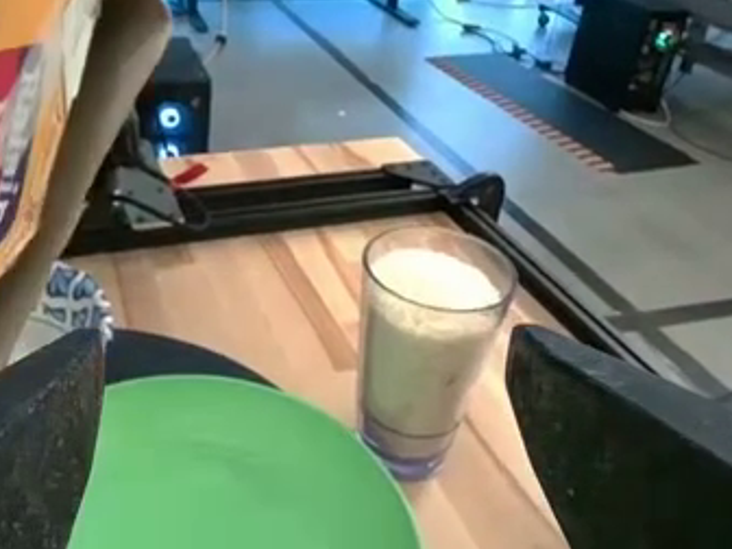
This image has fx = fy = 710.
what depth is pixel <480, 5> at It's 4829 millimetres away.
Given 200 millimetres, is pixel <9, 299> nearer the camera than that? No
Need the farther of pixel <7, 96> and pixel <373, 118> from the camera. Pixel <373, 118>, I'd say.
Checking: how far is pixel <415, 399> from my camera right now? 423 millimetres or so.
